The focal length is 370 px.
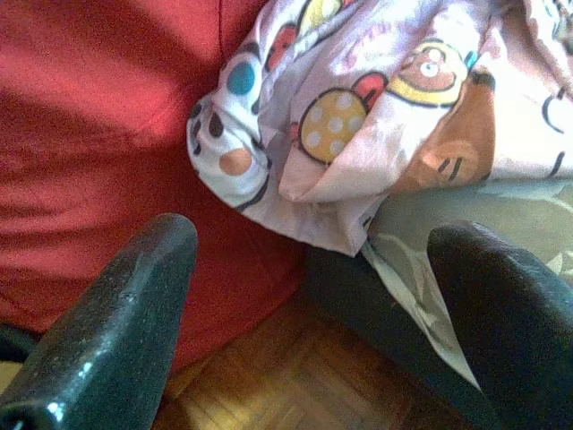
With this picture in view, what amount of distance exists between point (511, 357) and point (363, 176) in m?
0.214

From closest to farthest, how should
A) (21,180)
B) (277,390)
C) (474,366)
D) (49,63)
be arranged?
(474,366) < (49,63) < (21,180) < (277,390)

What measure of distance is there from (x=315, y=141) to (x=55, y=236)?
0.230 m

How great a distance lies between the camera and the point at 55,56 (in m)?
0.204

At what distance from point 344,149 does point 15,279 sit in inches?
11.67

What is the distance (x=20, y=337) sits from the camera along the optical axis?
37.3cm

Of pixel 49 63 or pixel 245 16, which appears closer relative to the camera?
pixel 49 63

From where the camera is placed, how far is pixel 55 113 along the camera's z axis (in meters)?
0.225

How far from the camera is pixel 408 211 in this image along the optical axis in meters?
0.344

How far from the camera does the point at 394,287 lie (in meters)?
0.416

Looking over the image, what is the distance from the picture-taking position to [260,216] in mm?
355

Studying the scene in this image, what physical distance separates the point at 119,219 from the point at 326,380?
435 mm

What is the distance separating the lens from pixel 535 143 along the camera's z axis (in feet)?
0.886

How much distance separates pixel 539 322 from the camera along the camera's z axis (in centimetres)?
6.2

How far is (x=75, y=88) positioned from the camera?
0.224 m

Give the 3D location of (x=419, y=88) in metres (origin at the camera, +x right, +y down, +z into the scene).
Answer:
(0.103, -0.098, 0.276)

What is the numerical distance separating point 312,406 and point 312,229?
35.8cm

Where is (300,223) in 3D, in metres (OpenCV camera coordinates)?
(0.015, 0.008, 0.353)

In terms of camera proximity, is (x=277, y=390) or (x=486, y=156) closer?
(x=486, y=156)

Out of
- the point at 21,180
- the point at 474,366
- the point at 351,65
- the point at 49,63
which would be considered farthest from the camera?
the point at 351,65

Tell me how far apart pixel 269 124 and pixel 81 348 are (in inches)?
11.57

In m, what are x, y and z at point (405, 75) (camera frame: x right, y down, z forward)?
(0.094, -0.109, 0.281)

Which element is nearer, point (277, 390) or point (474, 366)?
point (474, 366)
